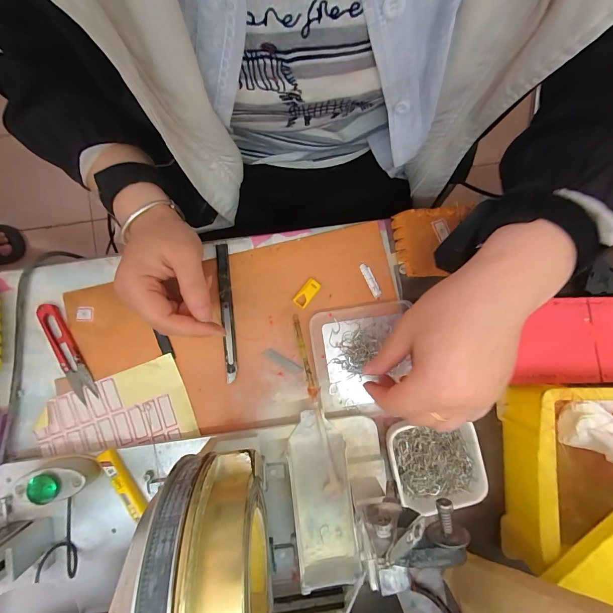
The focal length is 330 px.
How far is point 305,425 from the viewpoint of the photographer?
30.1cm

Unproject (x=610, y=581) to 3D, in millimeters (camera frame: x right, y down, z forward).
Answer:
(224, 203, 240)

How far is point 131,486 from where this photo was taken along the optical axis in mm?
289

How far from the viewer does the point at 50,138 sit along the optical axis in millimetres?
281

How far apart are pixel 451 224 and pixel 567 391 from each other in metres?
0.180

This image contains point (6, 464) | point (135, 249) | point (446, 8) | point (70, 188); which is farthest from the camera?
point (70, 188)

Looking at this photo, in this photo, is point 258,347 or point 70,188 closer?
point 258,347

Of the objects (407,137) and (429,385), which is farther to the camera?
(407,137)

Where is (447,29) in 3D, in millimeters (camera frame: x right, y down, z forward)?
(91, -179, 211)

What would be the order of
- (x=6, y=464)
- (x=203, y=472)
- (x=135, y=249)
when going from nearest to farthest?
(x=203, y=472), (x=135, y=249), (x=6, y=464)

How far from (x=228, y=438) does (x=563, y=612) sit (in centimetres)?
24.7

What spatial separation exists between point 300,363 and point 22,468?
0.881 feet

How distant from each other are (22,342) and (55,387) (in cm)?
5.5

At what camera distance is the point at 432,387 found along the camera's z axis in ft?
0.688

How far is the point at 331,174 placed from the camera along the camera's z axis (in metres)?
0.449

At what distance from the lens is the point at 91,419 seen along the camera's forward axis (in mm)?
315

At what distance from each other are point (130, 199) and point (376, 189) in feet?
0.987

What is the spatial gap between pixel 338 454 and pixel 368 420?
4.1 centimetres

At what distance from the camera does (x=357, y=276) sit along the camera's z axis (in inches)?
13.08

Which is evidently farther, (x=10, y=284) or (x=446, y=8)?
(x=10, y=284)

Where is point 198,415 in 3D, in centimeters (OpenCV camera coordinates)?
(-10.6, 10.6, 31.8)

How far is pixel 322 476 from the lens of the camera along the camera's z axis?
299mm

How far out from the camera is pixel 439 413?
22.2cm
